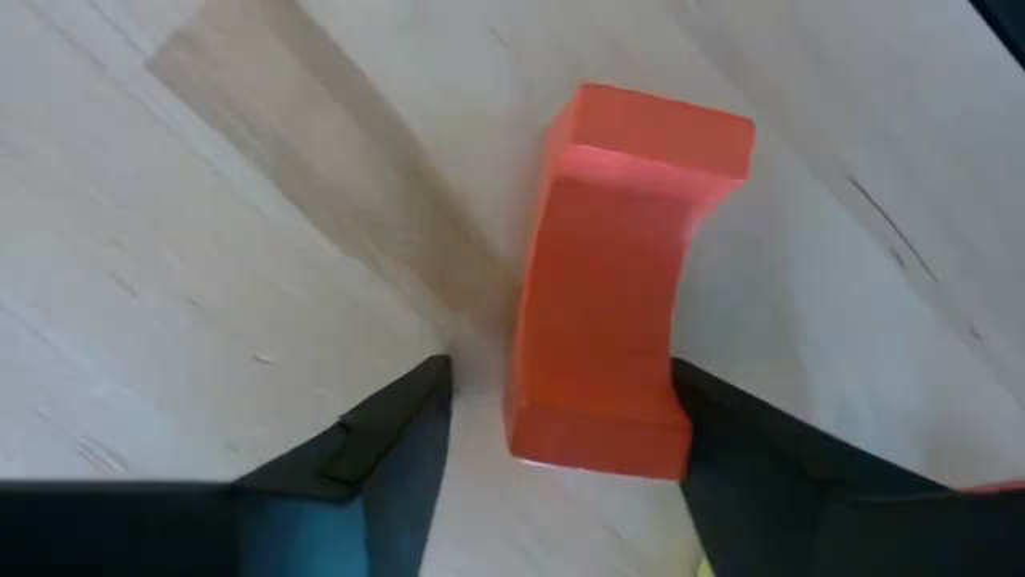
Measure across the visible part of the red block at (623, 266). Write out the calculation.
Real size ≈ 6.2 cm
Edges: (581, 468), (659, 98)
Apparent size = √((659 - 581)² + (468 - 98)²) = 378 px
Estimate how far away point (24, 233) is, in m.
0.100
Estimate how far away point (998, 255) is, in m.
0.122
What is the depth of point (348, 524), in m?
0.053
